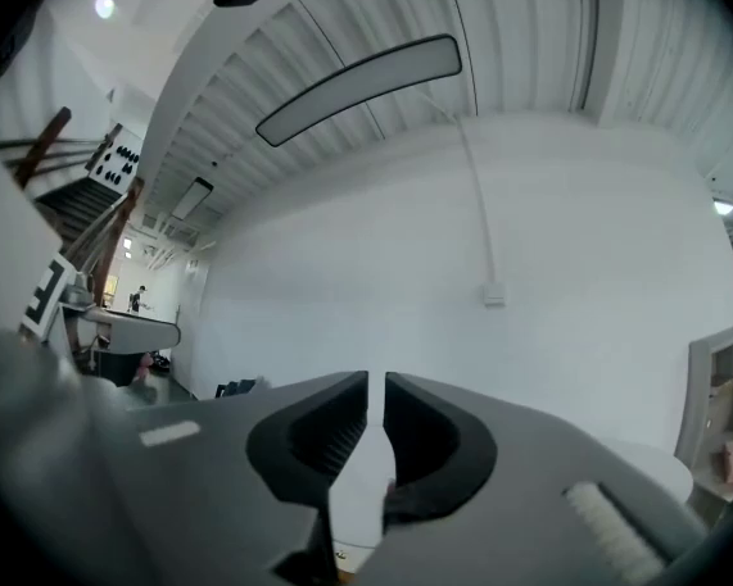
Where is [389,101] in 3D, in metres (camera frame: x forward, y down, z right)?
(0.850, -1.147, 0.118)

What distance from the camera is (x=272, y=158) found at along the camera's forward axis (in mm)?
1345

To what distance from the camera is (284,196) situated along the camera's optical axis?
4.898ft

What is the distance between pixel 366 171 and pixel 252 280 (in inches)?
46.39

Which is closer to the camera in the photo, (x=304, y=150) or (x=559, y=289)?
(x=559, y=289)

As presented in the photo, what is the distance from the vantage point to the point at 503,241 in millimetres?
682

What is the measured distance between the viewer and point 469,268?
28.99 inches

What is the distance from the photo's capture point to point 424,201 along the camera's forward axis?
889 millimetres

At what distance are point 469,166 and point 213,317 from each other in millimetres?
2374

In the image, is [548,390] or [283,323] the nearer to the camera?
[548,390]

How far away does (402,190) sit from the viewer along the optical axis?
3.158 feet

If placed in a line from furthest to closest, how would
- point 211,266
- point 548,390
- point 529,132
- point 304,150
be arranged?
point 211,266
point 304,150
point 529,132
point 548,390

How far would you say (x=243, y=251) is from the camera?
1609 millimetres

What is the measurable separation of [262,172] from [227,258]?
2.990 ft

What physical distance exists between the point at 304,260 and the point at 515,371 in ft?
4.006

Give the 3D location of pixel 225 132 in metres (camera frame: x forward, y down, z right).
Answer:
(1.046, -1.213, -1.130)

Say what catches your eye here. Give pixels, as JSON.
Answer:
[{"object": "staircase", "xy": [86, 203]}]

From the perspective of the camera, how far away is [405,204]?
3.072 ft
